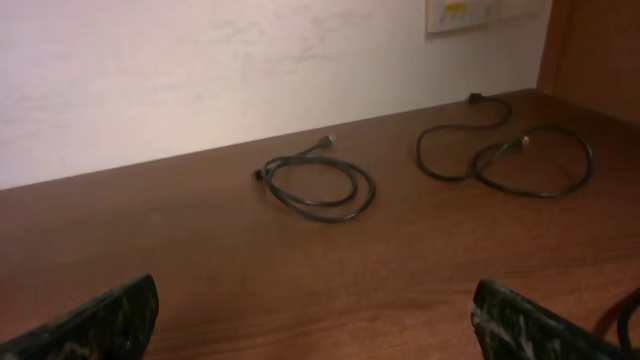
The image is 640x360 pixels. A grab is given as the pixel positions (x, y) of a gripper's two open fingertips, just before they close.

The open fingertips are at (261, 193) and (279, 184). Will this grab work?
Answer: Yes

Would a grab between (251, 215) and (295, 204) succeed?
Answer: No

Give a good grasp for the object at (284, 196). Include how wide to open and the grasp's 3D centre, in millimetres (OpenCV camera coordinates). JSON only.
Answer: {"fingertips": [[264, 196], [283, 185]], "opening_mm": 33, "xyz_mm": [-58, 17, 440]}

